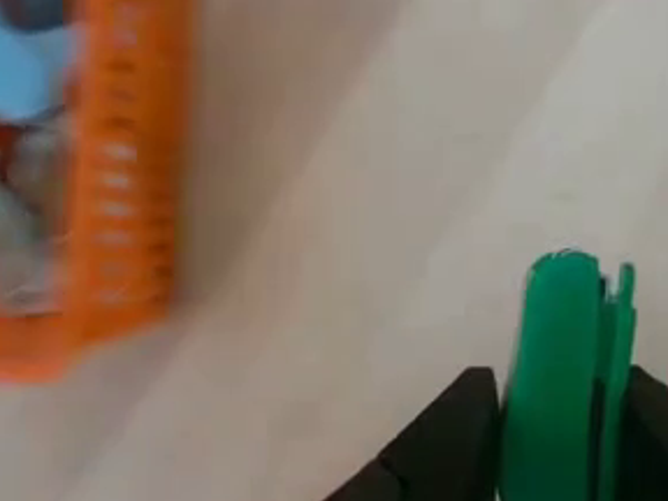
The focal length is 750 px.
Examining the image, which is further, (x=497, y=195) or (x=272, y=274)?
(x=272, y=274)

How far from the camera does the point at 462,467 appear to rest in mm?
71

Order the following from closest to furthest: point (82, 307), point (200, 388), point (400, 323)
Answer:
point (82, 307), point (400, 323), point (200, 388)

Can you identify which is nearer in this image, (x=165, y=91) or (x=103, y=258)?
(x=103, y=258)

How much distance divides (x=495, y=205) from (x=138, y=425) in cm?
12.2

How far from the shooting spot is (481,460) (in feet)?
0.242

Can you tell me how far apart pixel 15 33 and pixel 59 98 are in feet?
0.066

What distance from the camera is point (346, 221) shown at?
0.213 metres

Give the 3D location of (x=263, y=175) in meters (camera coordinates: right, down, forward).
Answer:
(-0.019, -0.021, 0.224)

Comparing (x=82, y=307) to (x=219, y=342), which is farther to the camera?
(x=219, y=342)

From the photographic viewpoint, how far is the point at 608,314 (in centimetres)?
9.7

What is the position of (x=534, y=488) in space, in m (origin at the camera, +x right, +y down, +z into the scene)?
(0.024, 0.029, 0.088)

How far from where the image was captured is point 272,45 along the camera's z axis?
22.7 centimetres

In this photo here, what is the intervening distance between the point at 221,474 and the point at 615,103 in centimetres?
15.0

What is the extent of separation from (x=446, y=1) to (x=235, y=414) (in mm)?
130

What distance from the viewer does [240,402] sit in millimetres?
220

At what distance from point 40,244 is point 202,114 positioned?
0.057 meters

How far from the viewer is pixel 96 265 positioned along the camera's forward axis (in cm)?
18.5

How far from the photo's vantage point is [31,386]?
24.7cm

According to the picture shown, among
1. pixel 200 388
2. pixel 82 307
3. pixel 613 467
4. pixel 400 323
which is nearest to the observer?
pixel 613 467

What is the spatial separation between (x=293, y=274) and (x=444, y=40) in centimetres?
7.8

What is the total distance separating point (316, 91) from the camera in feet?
0.723

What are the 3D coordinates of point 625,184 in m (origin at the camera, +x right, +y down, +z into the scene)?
(0.075, -0.017, 0.186)
